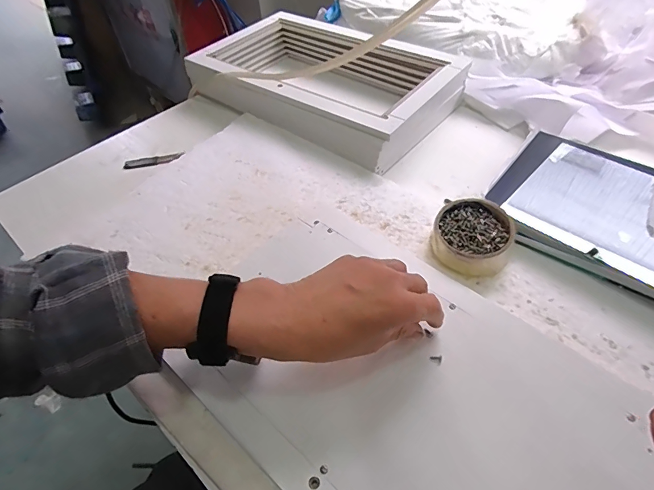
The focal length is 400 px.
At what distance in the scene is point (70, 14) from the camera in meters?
1.968

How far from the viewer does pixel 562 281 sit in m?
0.434

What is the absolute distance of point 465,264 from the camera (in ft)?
1.408

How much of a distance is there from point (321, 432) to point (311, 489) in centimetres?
4.1

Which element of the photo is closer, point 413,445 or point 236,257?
point 413,445

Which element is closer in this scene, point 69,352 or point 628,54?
point 69,352

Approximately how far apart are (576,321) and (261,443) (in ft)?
1.069

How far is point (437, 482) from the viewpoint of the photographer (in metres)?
0.314

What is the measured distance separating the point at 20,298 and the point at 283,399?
207 millimetres

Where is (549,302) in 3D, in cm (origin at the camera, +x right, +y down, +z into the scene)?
(23.3, 6.0, 42.1)

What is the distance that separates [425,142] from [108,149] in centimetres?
52.0

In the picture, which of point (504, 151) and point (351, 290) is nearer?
point (351, 290)

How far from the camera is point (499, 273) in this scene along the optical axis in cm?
44.5

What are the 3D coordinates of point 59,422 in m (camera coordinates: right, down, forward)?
(-0.806, 0.535, 1.213)

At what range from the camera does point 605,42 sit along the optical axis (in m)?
0.692

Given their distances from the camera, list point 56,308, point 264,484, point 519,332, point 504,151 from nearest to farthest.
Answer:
1. point 56,308
2. point 264,484
3. point 519,332
4. point 504,151

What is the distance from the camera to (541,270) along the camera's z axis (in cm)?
44.3

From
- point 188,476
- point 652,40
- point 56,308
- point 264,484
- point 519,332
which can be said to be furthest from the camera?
point 652,40

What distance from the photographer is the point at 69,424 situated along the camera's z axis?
1.201m

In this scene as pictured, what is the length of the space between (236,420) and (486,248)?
0.298m

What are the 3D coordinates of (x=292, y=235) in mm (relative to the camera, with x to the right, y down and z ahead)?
(-41, -11, 480)

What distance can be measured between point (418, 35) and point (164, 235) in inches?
21.84

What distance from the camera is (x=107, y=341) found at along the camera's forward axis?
26.5 centimetres
